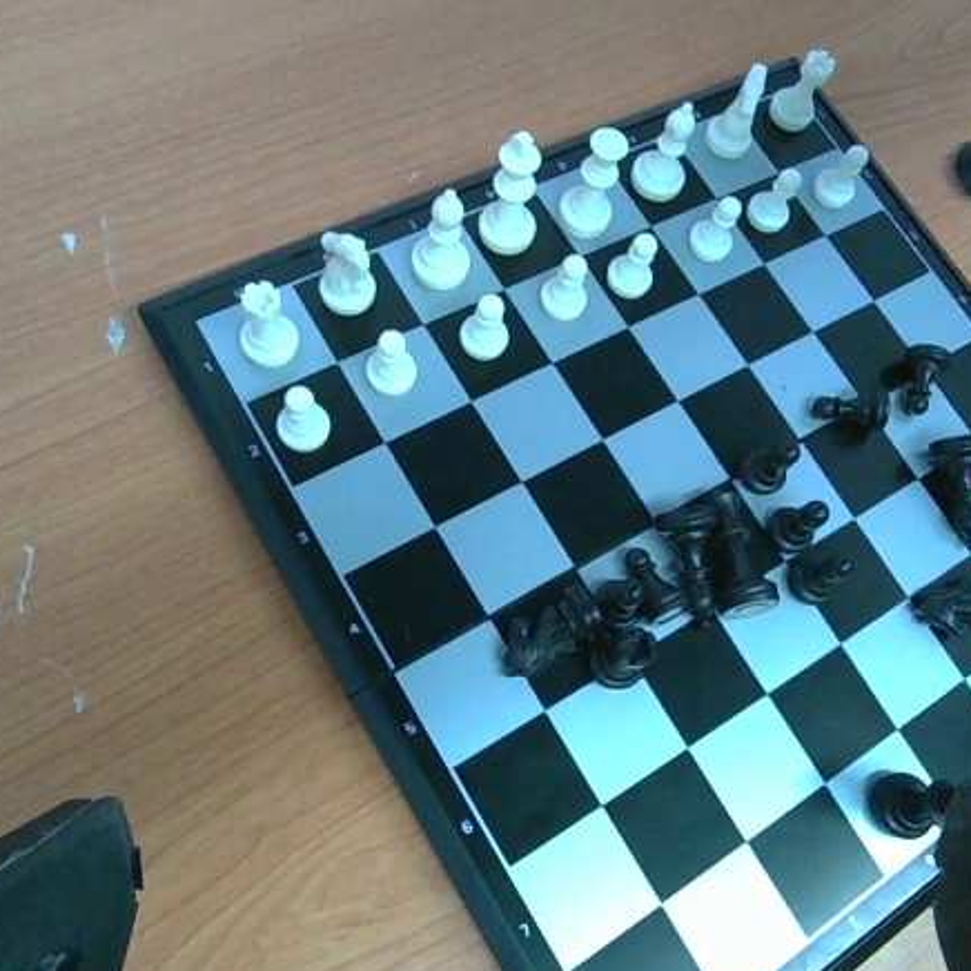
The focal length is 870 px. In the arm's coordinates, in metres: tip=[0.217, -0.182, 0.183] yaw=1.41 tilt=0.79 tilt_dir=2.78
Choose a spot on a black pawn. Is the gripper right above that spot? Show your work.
Black pawn: pixel (791, 524)
Going straight down, the gripper lands at: (425, 846)
Offset right in the image: about 0.113 m
Offset up in the image: about 0.097 m
Image right, in the arm's axes = (cos(yaw), sin(yaw)) = (cos(1.41), sin(1.41)) = (0.160, 0.987)
Image up, in the arm's axes = (-sin(yaw), cos(yaw)) = (-0.987, 0.160)
Move = offset right * image right + offset up * image up = 0.113 * (0.160, 0.987) + 0.097 * (-0.987, 0.160) = (-0.078, 0.127) m
New position = tip + move = (0.217, -0.182) + (-0.078, 0.127) = (0.139, -0.055) m
Distance to move = sqrt((-0.078)^2 + 0.127^2) = 0.149 m
Lined up (within 0.02 m)? 0.149 >= 0.02, so no
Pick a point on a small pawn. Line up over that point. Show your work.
Small pawn: pixel (711, 234)
Going straight down, the gripper lands at: (425, 846)
Offset right in the image: about 0.092 m
Offset up in the image: about 0.205 m
Image right, in the arm's axes = (cos(yaw), sin(yaw)) = (cos(1.41), sin(1.41)) = (0.160, 0.987)
Image up, in the arm's axes = (-sin(yaw), cos(yaw)) = (-0.987, 0.160)
Move = offset right * image right + offset up * image up = 0.092 * (0.160, 0.987) + 0.205 * (-0.987, 0.160) = (-0.188, 0.124) m
New position = tip + move = (0.217, -0.182) + (-0.188, 0.124) = (0.029, -0.058) m
Distance to move = sqrt((-0.188)^2 + 0.124^2) = 0.225 m
Lined up to begin with (within 0.02 m)? 0.225 >= 0.02, so no
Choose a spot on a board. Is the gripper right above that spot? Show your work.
Board: pixel (667, 858)
Going straight down, the gripper lands at: (425, 846)
Offset right in the image: about 0.068 m
Offset up in the image: about -0.003 m
Image right, in the arm's axes = (cos(yaw), sin(yaw)) = (cos(1.41), sin(1.41)) = (0.160, 0.987)
Image up, in the arm's axes = (-sin(yaw), cos(yaw)) = (-0.987, 0.160)
Move = offset right * image right + offset up * image up = 0.068 * (0.160, 0.987) + (-0.003) * (-0.987, 0.160) = (0.014, 0.067) m
New position = tip + move = (0.217, -0.182) + (0.014, 0.067) = (0.231, -0.115) m
Distance to move = sqrt(0.014^2 + 0.067^2) = 0.068 m
Lined up (within 0.02 m)? 0.068 >= 0.02, so no
